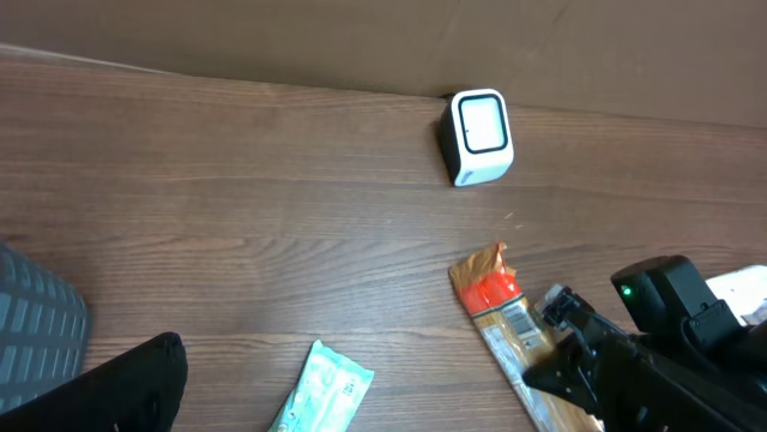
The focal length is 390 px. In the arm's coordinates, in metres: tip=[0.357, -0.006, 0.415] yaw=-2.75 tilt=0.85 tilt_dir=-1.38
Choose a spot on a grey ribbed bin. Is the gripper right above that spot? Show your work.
Grey ribbed bin: pixel (43, 311)
Spot straight below the gripper: (308, 367)
Offset right in the picture ≈ -0.241 m
Offset up in the picture ≈ 0.043 m
Picture right, in the arm's axes = (cos(yaw), sin(yaw)) = (cos(-2.75), sin(-2.75)) = (-0.924, -0.382)
Picture up, in the arm's axes = (-sin(yaw), cos(yaw)) = (0.382, -0.924)
Move = offset right × picture right + offset up × picture up = -0.241 × (-0.924, -0.382) + 0.043 × (0.382, -0.924) = (0.239, 0.052) m
Goal = tip + move = (0.357, -0.006) + (0.239, 0.052) = (0.596, 0.046) m
Length of the move = √(0.239² + 0.052²) = 0.245 m
Lined up (within 0.02 m)? 0.245 ≥ 0.02, so no
